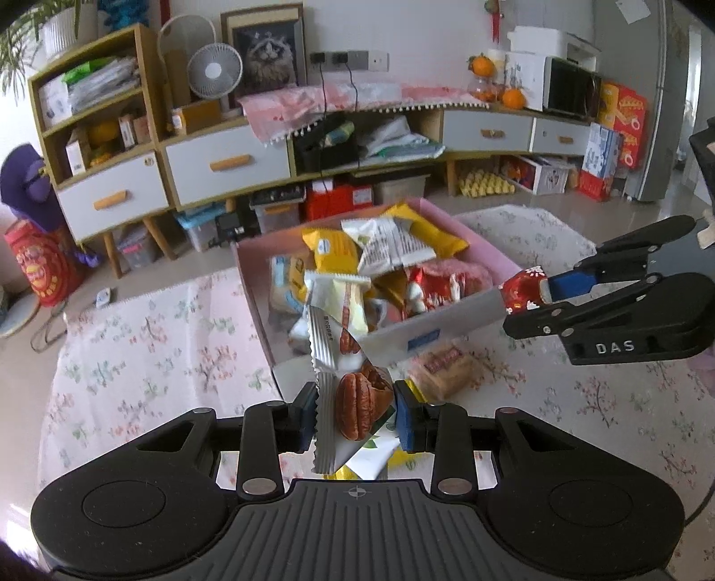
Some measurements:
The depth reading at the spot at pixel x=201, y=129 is 78.3 cm.
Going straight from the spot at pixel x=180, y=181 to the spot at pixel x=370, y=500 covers 103.1 cm.
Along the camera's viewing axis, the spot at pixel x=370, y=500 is 5.6 cm out.
